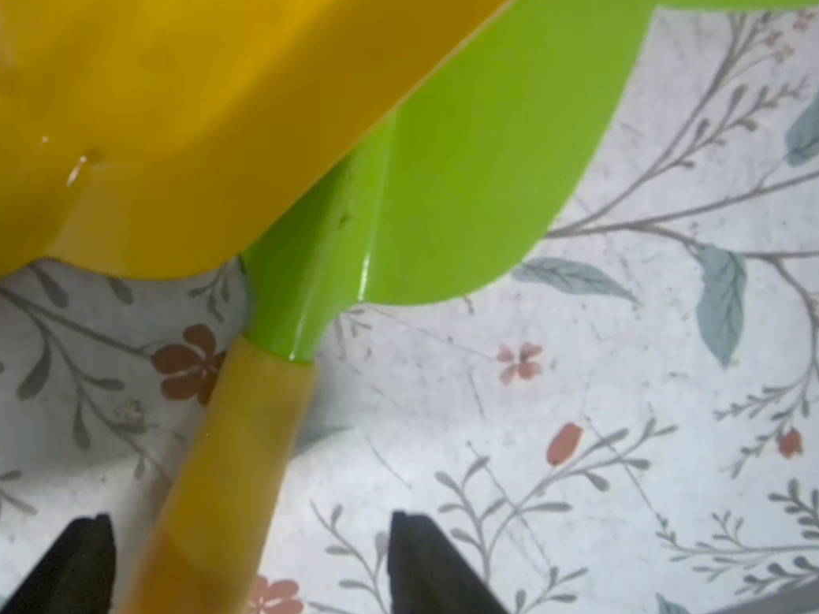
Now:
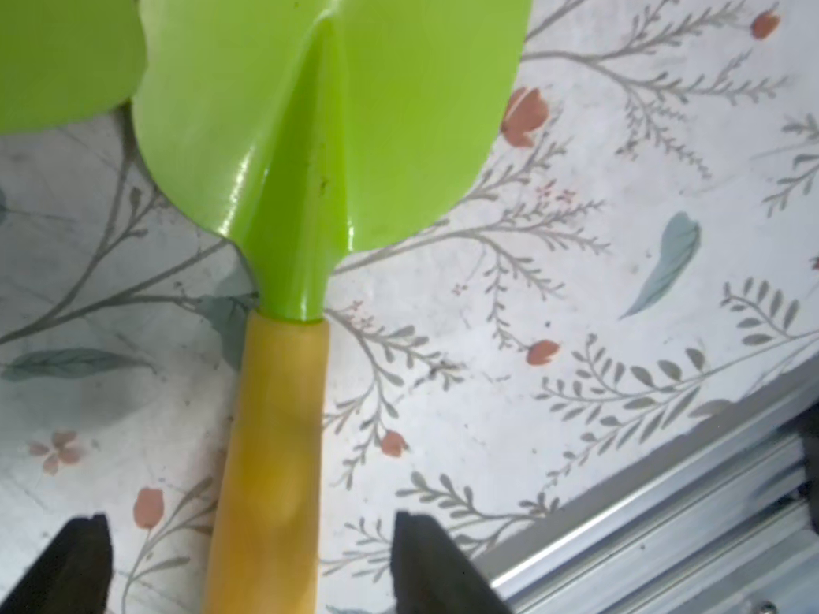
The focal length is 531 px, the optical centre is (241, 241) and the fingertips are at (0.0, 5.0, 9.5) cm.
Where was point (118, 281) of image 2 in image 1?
[648, 208]
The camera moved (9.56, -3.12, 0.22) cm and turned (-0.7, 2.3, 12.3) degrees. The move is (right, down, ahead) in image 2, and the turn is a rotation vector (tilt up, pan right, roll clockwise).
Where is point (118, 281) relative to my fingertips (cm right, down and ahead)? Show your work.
In image 1: (648, 208)
Lens distortion: small
Corrected for the turn = (648, 208) rotated by (0.7, -2.3, -12.3) degrees = (600, 121)
Parallax in x = 600 - 118 = 482 px
Pixels from centre = 600 - 241 = 359 px
Depth = (focal length * move right - pixels from centre * move ahead) / parallax = (531 * 9.56 - 359 * 0.22) / 482 = (5076.36 - 78.98) / 482 = 4997.38 / 482 = 10.4 cm
Right of the camera = (x - centre x) * depth / focal length = (118 - 241) * 10.4 / 531 = -2.4 cm
Down from the camera = (y - centre y) * depth / focal length = (281 - 241) * 10.4 / 531 = 0.8 cm
Offset = (right, down, depth) - fingertips = (-2.4, 0.8, 10.4) - (0.0, 5.0, 9.5) = (-2.4, -4.2, 0.9) cm
Is that point where the fingertips would close? no
